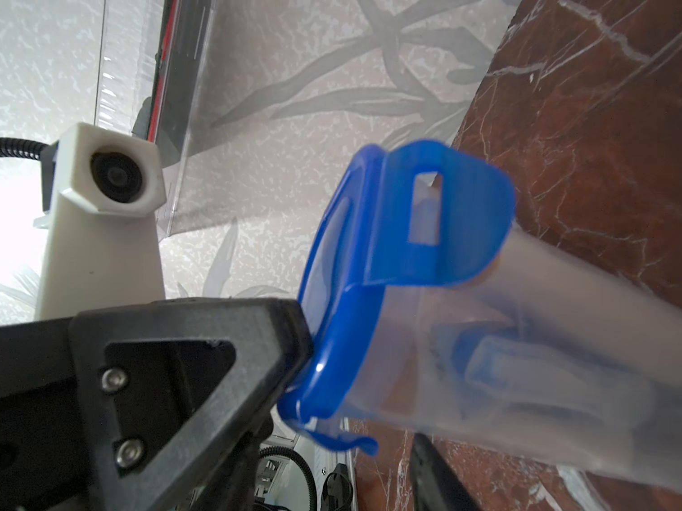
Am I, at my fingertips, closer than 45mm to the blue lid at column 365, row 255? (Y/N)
N
